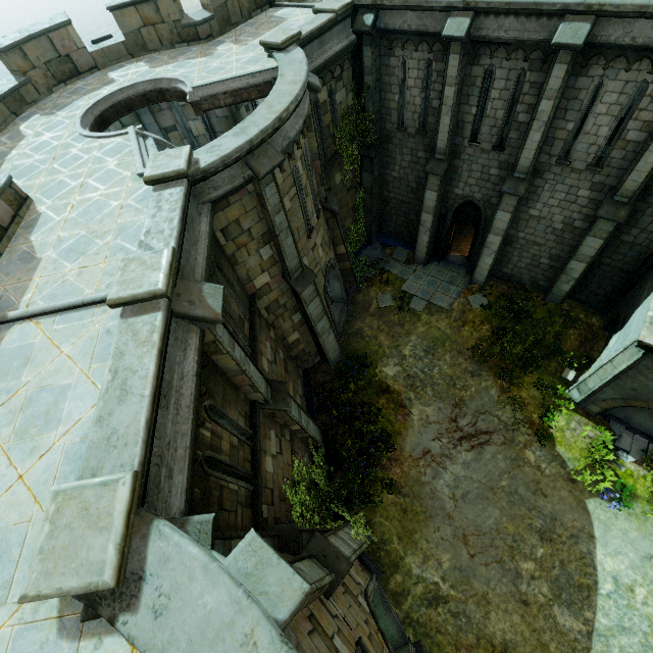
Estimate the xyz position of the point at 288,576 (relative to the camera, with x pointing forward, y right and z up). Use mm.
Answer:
(3426, -401, -2628)

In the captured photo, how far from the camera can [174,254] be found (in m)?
5.30

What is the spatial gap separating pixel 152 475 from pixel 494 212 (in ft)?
48.2

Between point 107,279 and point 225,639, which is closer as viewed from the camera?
point 225,639

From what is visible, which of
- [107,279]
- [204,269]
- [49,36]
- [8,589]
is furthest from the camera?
[49,36]

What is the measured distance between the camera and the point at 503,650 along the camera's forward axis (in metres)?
9.65

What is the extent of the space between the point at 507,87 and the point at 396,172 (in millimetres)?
5674

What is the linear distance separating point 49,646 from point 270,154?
340 inches

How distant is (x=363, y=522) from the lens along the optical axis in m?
11.3

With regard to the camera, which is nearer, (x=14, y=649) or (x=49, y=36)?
(x=14, y=649)

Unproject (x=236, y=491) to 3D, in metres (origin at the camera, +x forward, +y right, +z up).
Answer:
(6.70, -1.85, -3.38)

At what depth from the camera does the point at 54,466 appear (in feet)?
12.9

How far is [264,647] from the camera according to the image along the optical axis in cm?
269

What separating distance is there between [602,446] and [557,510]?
2.81 metres

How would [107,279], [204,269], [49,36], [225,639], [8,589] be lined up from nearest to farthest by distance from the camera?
1. [225,639]
2. [8,589]
3. [107,279]
4. [204,269]
5. [49,36]

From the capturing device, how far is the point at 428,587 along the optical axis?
10.8 metres

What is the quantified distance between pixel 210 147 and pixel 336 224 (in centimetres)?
731

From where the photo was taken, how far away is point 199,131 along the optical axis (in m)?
14.4

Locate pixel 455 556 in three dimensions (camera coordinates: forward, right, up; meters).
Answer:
(11.02, 4.35, -7.76)

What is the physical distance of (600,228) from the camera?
38.1ft

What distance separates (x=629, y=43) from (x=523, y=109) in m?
2.85

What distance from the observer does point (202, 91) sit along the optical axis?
9609 millimetres

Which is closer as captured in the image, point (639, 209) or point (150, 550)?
point (150, 550)
